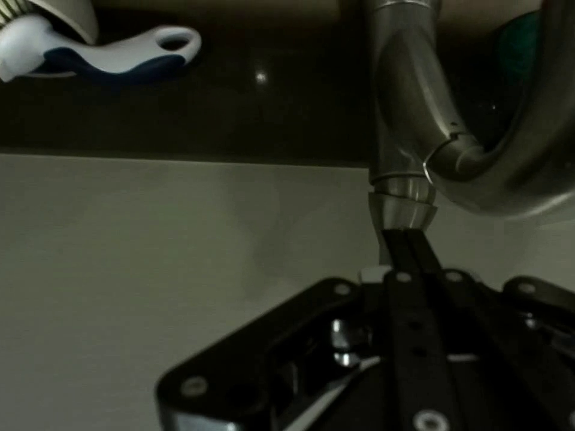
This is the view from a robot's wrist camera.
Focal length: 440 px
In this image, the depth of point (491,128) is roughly 0.391 m.
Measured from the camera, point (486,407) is 0.080 m away.
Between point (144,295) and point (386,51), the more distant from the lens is point (144,295).
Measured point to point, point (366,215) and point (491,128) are 0.140 m apart.
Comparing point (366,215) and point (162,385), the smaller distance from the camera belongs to point (162,385).
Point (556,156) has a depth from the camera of 0.118 m.
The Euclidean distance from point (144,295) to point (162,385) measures 0.326 m.
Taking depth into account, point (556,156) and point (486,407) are 0.076 m apart.
